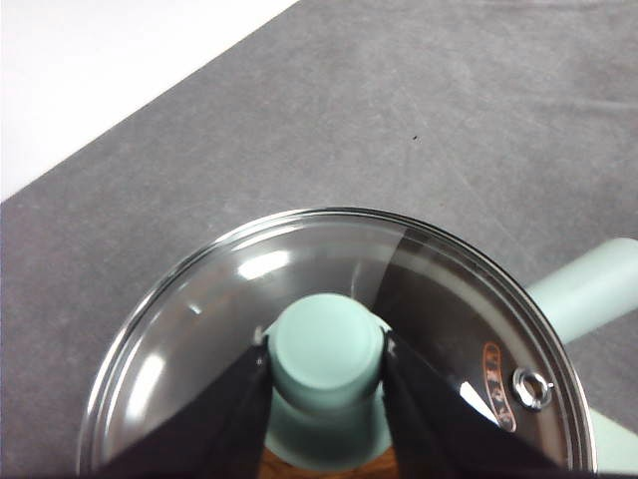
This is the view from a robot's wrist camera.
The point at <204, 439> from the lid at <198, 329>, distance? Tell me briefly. Approximately 10.8 centimetres.
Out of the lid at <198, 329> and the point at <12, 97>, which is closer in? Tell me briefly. The lid at <198, 329> is in front.
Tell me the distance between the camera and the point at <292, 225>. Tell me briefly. Somewhere near 20.1 centimetres.
